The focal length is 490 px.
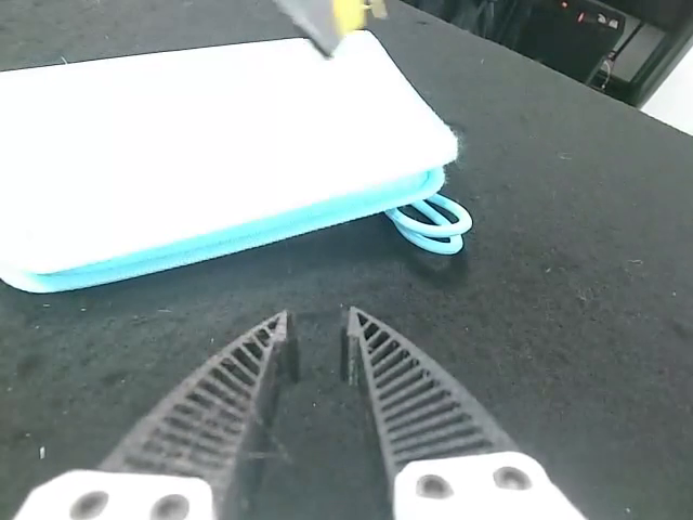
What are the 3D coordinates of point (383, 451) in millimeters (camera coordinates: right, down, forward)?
(8, 34, 87)

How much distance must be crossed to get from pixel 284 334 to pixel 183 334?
10.3 cm

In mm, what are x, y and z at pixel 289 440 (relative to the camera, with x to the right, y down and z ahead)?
(-19, 72, 192)

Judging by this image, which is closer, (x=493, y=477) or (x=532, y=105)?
(x=493, y=477)

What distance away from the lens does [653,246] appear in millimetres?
287

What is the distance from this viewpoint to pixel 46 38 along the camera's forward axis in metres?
0.327

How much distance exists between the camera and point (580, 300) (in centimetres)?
25.2

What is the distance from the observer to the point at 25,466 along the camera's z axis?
16.9cm

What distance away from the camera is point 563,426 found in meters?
0.207

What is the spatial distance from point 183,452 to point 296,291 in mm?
143

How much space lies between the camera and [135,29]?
13.67 inches

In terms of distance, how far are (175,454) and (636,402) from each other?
0.209 metres

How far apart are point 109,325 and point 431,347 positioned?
14.0 cm

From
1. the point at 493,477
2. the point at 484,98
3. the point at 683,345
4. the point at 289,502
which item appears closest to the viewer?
the point at 493,477

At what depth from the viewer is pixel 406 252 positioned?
0.839 feet

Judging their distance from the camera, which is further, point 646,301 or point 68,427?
point 646,301

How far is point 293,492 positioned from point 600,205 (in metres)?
0.245

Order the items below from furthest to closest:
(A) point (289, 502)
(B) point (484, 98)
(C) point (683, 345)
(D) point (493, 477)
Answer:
(B) point (484, 98) → (C) point (683, 345) → (A) point (289, 502) → (D) point (493, 477)

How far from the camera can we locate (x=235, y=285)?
0.231 m

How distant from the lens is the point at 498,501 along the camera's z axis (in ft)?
0.246

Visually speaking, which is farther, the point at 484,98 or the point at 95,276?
the point at 484,98

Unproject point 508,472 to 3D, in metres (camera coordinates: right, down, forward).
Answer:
(0.028, 0.035, 0.080)
